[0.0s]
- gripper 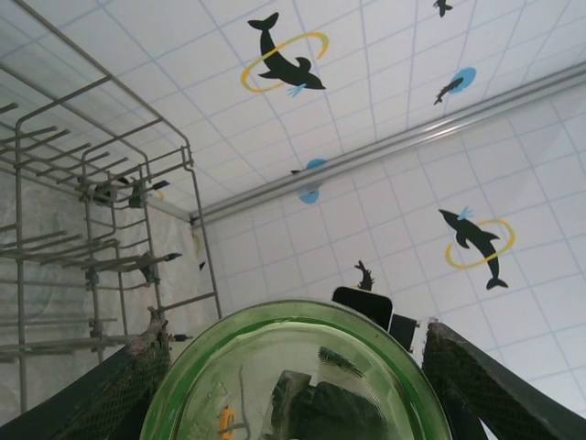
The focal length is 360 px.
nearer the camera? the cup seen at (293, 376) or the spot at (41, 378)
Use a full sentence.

The nearer to the camera, of the cup seen at (293, 376) and the spot at (41, 378), is the cup seen at (293, 376).

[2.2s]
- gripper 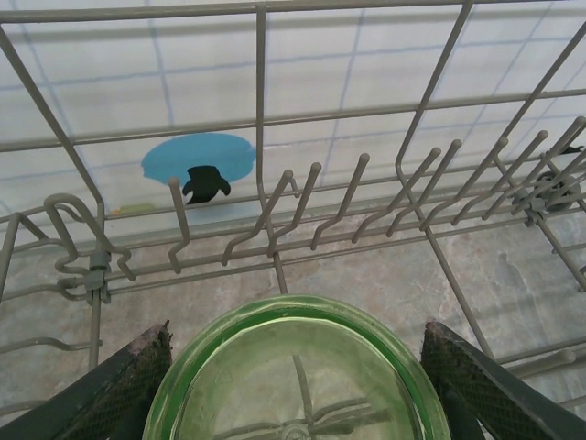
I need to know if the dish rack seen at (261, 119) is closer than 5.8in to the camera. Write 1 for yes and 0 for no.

0

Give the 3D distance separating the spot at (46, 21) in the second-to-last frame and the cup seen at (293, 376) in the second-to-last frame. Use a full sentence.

The 3D distance between the spot at (46, 21) in the second-to-last frame and the cup seen at (293, 376) in the second-to-last frame comes to 16.1in.

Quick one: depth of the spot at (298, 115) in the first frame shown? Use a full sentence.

The spot at (298, 115) in the first frame shown lies at roughly 23.8in from the camera.

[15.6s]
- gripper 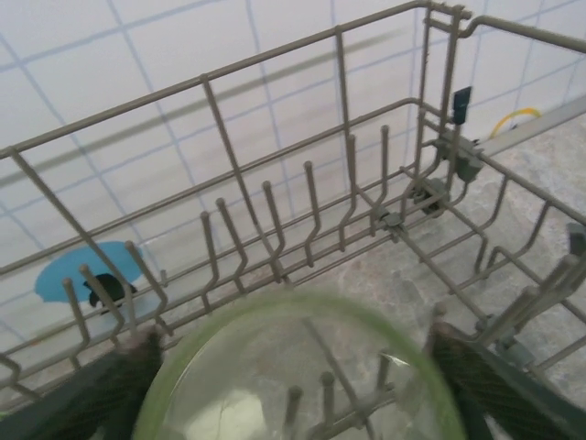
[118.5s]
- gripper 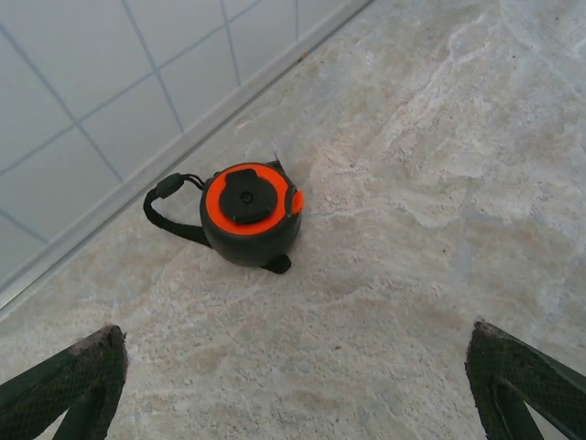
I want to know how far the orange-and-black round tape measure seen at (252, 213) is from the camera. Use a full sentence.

The range from the camera to the orange-and-black round tape measure seen at (252, 213) is 7.2in.

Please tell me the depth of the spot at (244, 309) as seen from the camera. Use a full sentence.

The estimated depth of the spot at (244, 309) from the camera is 7.8in.

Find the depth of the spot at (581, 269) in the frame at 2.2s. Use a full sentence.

In camera coordinates, the spot at (581, 269) in the frame at 2.2s has a depth of 11.0in.

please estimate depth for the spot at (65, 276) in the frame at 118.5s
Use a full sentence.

In camera coordinates, the spot at (65, 276) in the frame at 118.5s has a depth of 8.3in.

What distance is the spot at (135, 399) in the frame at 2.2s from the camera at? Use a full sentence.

The range from the camera to the spot at (135, 399) in the frame at 2.2s is 3.0in.

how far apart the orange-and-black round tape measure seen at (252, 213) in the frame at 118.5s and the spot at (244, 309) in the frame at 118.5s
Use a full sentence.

The straight-line distance between the orange-and-black round tape measure seen at (252, 213) in the frame at 118.5s and the spot at (244, 309) in the frame at 118.5s is 2.2in.

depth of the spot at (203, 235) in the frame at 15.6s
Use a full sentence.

The image puts the spot at (203, 235) in the frame at 15.6s at a depth of 12.9in.

